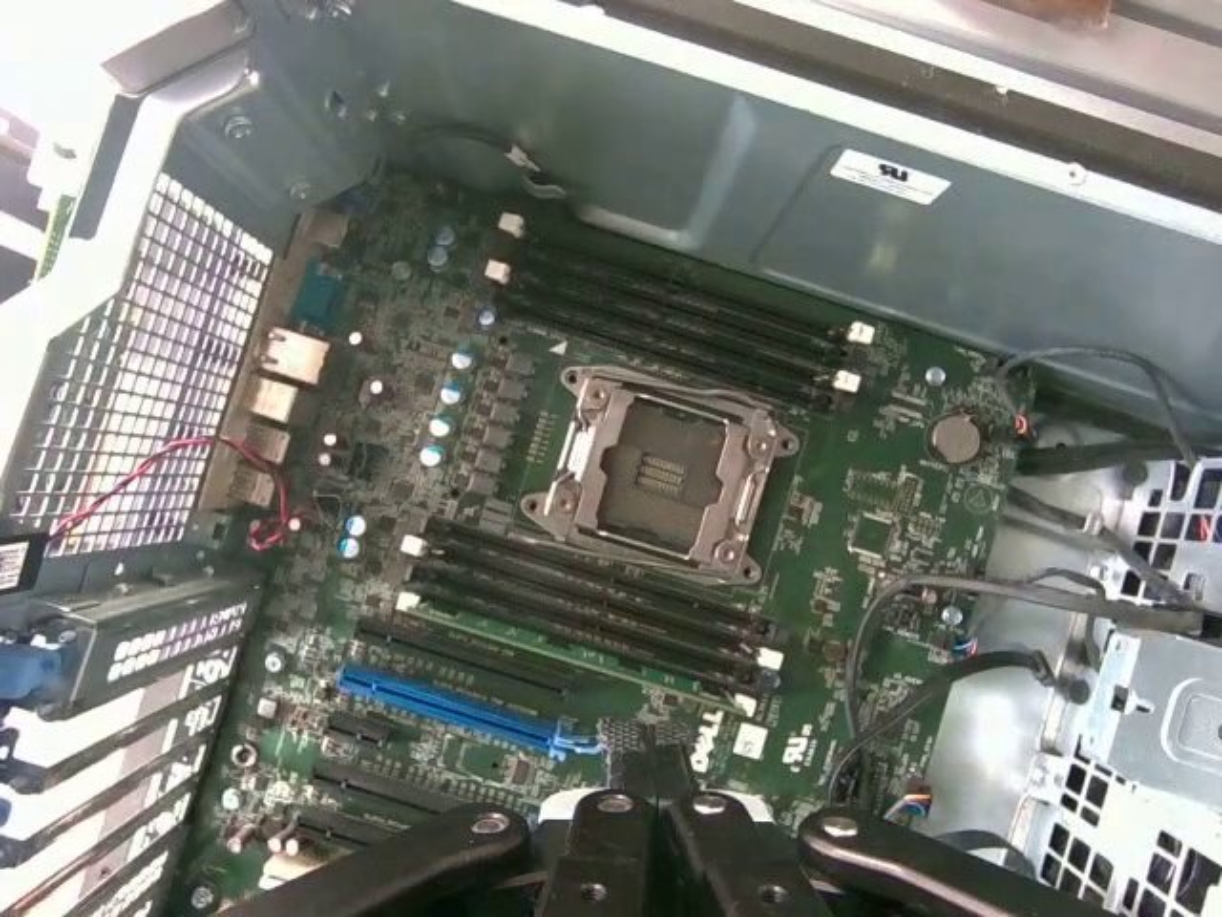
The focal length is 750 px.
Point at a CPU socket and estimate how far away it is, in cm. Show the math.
Pixel: (663, 467)
Endpoints: (566, 444), (759, 499)
Size in pixels = √((759 − 566)² + (499 − 444)²) = 201 px
Actual size ≈ 8.2 cm
Depth = focal length × actual size / size in pixels = 750 × 8.2 / 201 = 30.6 cm
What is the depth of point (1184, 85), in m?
0.345
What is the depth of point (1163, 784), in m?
0.237
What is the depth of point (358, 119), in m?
0.245
